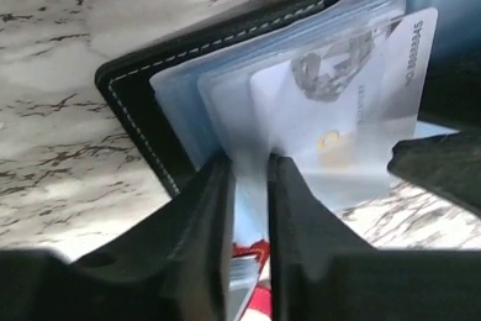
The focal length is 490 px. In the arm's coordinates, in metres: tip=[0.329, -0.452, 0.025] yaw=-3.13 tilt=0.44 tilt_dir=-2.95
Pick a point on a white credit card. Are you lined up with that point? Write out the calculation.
White credit card: at (349, 98)
Spot straight below the gripper: (251, 164)
Offset right in the picture: about 0.030 m
Offset up in the picture: about 0.020 m
Picture right, in the arm's axes = (cos(yaw), sin(yaw)) = (cos(-3.13), sin(-3.13)) = (-1.000, -0.012)
Picture up, in the arm's axes = (-sin(yaw), cos(yaw)) = (0.012, -1.000)
Move = offset right * picture right + offset up * picture up = 0.030 * (-1.000, -0.012) + 0.020 * (0.012, -1.000) = (-0.030, -0.020) m
Goal = tip + move = (0.329, -0.452) + (-0.030, -0.020) = (0.299, -0.472) m
Distance to move = sqrt((-0.030)^2 + (-0.020)^2) = 0.036 m
Lined up (within 0.02 m)? 0.036 >= 0.02, so no
